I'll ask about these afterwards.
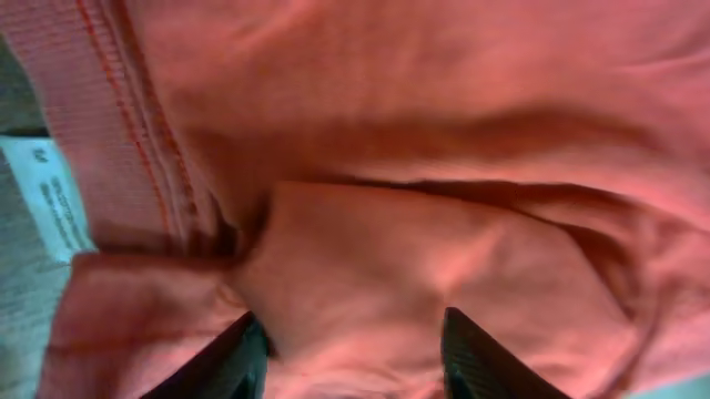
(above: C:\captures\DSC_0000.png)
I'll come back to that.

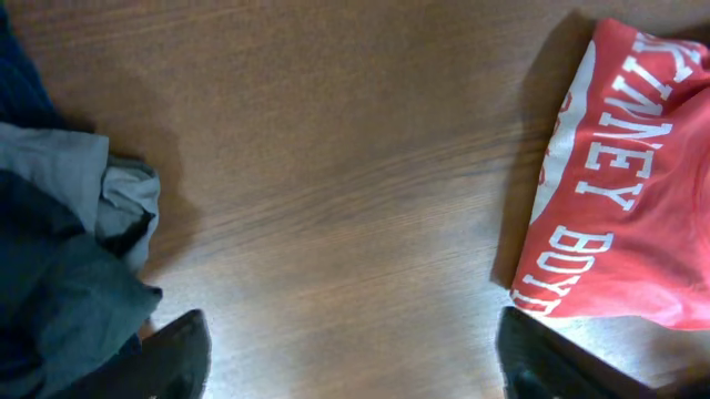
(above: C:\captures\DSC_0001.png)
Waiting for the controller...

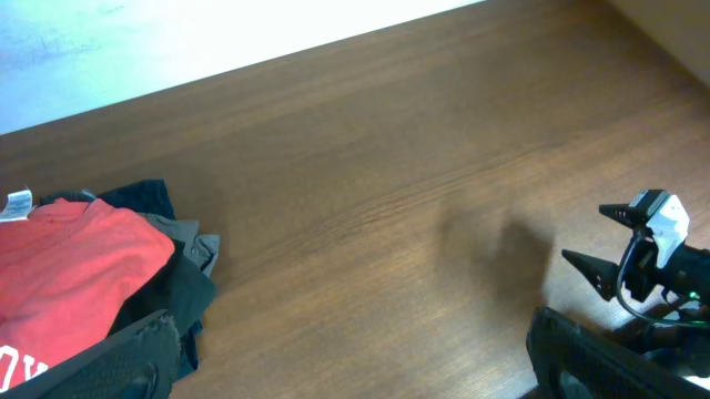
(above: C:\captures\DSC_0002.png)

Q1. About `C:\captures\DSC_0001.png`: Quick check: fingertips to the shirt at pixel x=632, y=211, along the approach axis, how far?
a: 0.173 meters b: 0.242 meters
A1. a

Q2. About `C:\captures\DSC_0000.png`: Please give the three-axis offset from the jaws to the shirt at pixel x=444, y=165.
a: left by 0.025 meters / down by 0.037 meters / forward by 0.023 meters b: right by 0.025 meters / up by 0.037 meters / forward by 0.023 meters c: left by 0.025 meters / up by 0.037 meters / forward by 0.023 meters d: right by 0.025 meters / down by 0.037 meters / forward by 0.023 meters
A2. b

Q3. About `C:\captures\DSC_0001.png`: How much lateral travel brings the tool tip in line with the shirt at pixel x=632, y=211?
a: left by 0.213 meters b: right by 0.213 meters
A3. b

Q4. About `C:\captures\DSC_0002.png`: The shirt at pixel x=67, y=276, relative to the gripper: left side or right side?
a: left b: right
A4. a

